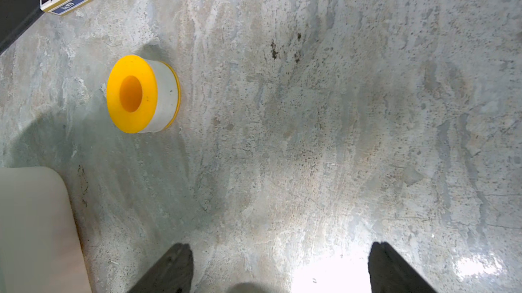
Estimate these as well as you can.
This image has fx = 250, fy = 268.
Lateral offset, tool tip to the spool near x=143, y=93? Report lengths in millimetres. Answer in JSON. Use signs: + is right.
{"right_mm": -100}

how about the spool near x=143, y=93, up or down from the tool axis in the gripper cam? Answer in JSON.
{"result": "up"}

Along the line the hand is pointing, how far ahead of the fingertips does the spool near x=143, y=93 lie? Report lengths in millimetres. Answer in JSON.
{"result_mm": 107}

